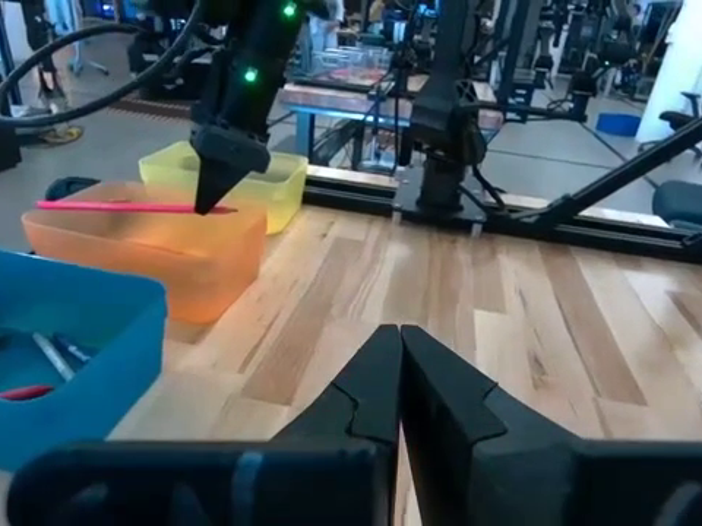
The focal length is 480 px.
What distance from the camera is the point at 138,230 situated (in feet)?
1.73

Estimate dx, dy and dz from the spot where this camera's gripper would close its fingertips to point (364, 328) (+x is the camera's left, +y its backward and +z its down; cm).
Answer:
(0.0, -31.2, 3.8)

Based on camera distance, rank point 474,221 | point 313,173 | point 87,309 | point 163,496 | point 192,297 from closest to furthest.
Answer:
point 163,496 → point 87,309 → point 192,297 → point 474,221 → point 313,173

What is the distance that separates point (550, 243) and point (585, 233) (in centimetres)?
4.6

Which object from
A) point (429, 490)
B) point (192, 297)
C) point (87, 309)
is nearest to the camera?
point (429, 490)

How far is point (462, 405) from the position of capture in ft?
0.22

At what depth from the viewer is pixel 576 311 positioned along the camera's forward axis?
473 millimetres

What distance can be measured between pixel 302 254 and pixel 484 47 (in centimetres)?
33.4

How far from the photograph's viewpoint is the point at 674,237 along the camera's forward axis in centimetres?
62.5

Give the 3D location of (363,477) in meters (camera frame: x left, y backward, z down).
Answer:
(-0.001, -0.034, 0.016)

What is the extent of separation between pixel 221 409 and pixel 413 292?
22.9cm

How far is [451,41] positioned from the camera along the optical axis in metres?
0.54

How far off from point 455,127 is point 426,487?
55.8cm

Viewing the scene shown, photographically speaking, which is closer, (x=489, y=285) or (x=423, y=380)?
(x=423, y=380)

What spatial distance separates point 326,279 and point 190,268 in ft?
0.50

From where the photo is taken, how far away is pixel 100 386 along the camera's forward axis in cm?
27.2

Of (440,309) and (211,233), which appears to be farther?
(211,233)

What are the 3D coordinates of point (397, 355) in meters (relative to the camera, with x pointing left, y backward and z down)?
(-0.008, -0.087, 0.017)

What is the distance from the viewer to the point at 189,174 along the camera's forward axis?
562 mm

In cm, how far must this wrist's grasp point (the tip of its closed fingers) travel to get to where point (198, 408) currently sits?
25.5

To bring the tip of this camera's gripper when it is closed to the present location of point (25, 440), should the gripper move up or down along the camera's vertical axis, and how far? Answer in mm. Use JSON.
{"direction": "down", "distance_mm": 73}

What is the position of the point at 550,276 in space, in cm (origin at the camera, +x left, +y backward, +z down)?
(-22.9, -53.7, 1.6)

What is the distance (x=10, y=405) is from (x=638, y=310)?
53.1 centimetres

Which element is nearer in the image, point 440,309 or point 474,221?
point 440,309

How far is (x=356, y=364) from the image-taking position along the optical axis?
0.269 feet

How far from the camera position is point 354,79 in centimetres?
182.1

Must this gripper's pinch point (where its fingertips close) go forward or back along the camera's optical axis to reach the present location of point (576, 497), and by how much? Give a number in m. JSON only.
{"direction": "back", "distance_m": 0.072}
